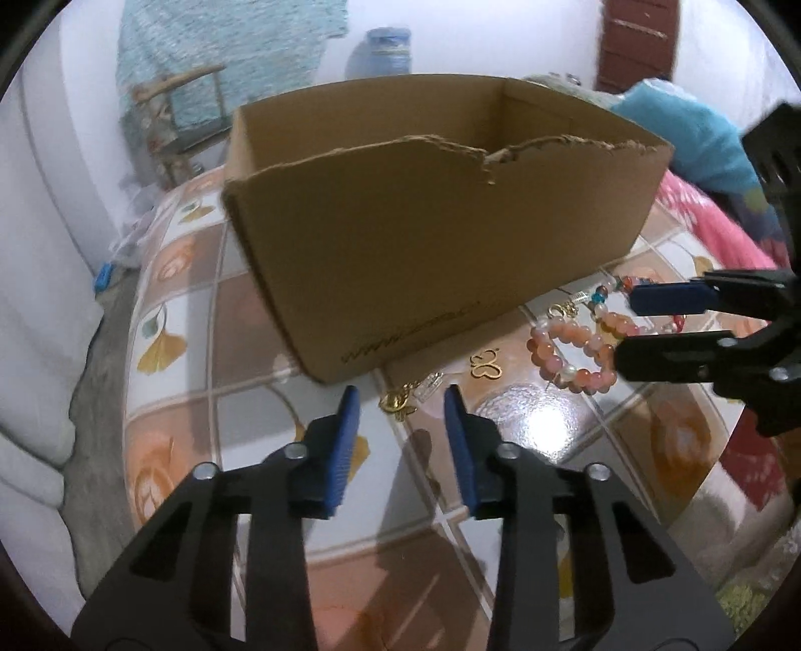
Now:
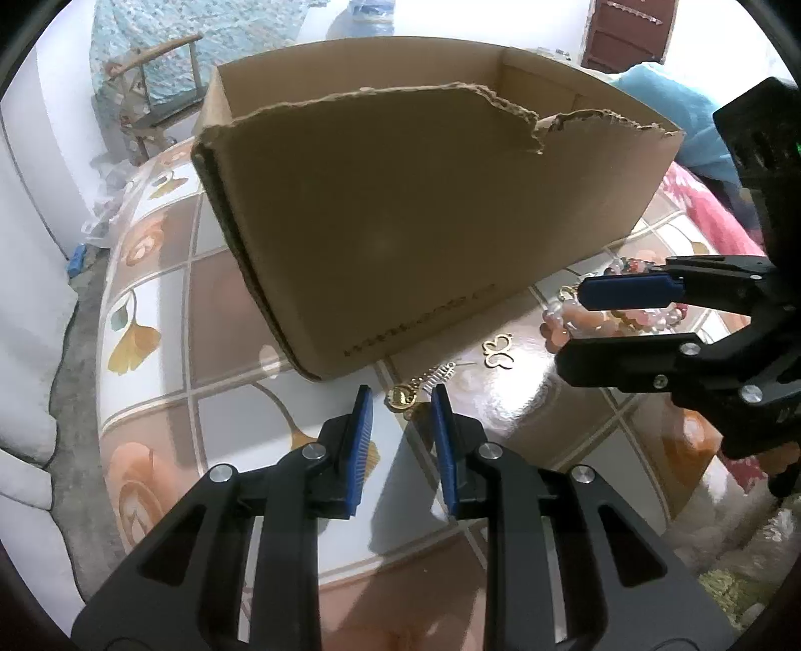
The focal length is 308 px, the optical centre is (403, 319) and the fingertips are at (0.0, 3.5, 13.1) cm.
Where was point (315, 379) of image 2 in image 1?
[319, 383]
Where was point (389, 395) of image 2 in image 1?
[383, 399]
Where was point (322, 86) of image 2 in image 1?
[333, 125]
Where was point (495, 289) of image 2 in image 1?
[481, 306]
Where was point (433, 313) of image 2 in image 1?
[424, 327]
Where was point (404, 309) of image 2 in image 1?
[396, 323]
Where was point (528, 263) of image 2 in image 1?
[514, 282]
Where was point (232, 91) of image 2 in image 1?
[253, 131]
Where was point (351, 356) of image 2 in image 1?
[348, 363]
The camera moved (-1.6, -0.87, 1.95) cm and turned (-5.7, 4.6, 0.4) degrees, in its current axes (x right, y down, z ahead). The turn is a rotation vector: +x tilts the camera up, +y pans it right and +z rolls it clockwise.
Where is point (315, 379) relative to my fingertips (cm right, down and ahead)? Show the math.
In image 1: (319, 383)
Lens distortion: small
Without the rotation = (319, 383) rotated by (5.7, -4.6, -0.4) degrees = (294, 353)
Disparity in y = 353 - 379 = -26 px
Pixels from centre = 353 - 319 = 34 px
Depth = (focal length · move down - pixels from centre · move ahead) / disparity = (308 · (-0.87) - 34 · 1.95) / (-26) = (-267.96 - 66.3) / (-26) = -334.26 / (-26) = 12.9 cm
Right of the camera ≈ -3.8 cm
Down from the camera ≈ 2.6 cm
Offset = (right, down, depth) - fingertips = (-3.8, 2.6, 12.9) - (0.0, 3.5, 13.1) = (-3.8, -0.9, -0.2) cm
Between the fingers? maybe
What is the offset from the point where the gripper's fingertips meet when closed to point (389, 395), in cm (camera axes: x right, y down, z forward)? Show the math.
In image 1: (383, 399)
Lens distortion: small
Without the rotation = (383, 399) rotated by (5.7, -4.6, -0.4) degrees = (359, 368)
Disparity in x = 359 - 389 = -30 px
Pixels from centre = 359 - 403 = -44 px
Depth = (focal length · move right - pixels from centre · move ahead) / disparity = (308 · (-1.6) - (-44) · 1.95) / (-30) = (-492.8 - (-85.8)) / (-30) = -407 / (-30) = 13.6 cm
Right of the camera = (x - centre x) · depth / focal length = (389 - 403) · 13.6 / 308 = -0.6 cm
Down from the camera = (y - centre y) · depth / focal length = (395 - 319) · 13.6 / 308 = 3.4 cm
Offset = (right, down, depth) - fingertips = (-0.6, 3.4, 13.6) - (0.0, 3.5, 13.1) = (-0.6, -0.1, 0.5) cm
Between the fingers? maybe
